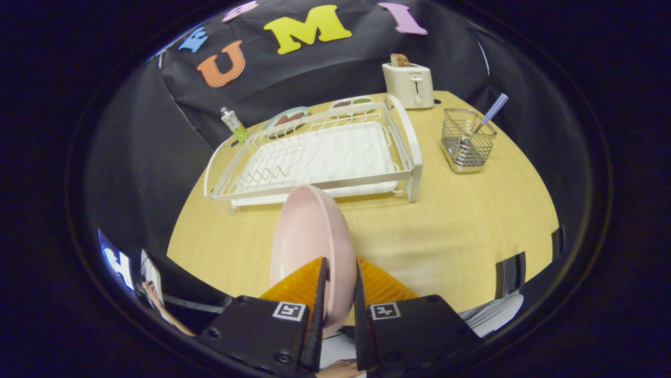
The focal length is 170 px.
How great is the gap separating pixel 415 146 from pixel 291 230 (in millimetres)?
218

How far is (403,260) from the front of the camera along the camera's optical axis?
7.95 inches

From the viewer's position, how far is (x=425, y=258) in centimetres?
19.5

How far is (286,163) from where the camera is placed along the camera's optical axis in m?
0.39

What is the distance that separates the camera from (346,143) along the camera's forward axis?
0.39 m

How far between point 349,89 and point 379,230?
2.360 ft

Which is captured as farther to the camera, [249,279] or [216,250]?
[216,250]

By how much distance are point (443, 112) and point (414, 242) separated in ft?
1.72

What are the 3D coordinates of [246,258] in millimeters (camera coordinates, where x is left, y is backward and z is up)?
(187, -273, -148)

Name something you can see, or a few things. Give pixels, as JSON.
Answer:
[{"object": "plate", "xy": [310, 246]}]

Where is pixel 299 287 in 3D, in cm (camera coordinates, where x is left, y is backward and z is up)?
(2.6, -9.0, -6.9)

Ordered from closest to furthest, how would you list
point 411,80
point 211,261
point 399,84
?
point 211,261, point 411,80, point 399,84

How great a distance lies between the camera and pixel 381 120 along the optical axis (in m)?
0.45

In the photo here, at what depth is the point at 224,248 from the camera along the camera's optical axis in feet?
0.99

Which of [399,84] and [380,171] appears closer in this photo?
[380,171]

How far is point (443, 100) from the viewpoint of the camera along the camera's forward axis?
50.1 centimetres

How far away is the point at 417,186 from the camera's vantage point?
0.749 ft

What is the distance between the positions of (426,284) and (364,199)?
185mm
